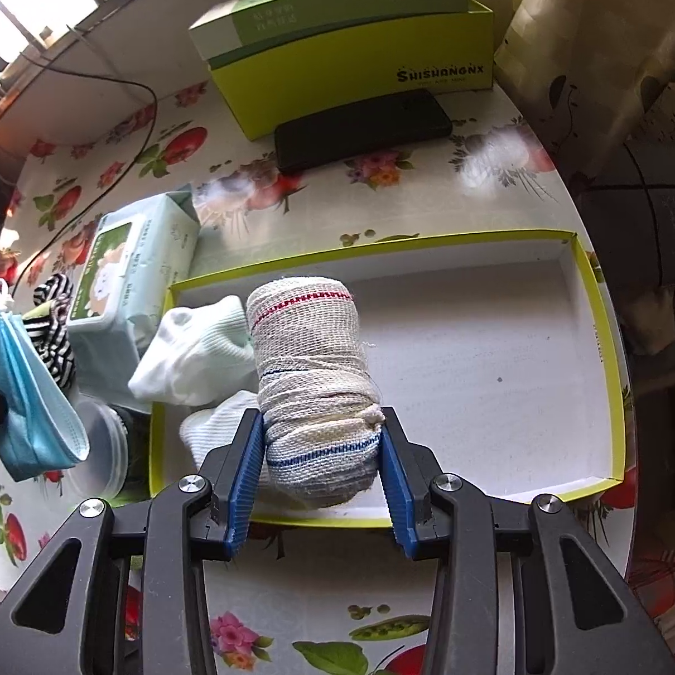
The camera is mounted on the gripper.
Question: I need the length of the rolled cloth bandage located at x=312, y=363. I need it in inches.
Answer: 3.1 in

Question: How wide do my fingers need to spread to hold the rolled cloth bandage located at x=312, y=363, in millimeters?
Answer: 41 mm

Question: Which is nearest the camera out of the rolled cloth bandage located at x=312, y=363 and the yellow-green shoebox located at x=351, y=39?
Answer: The rolled cloth bandage

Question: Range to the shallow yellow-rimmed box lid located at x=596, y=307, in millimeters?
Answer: 151 mm

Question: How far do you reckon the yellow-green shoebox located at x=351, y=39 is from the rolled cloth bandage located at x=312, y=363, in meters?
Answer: 0.287 m

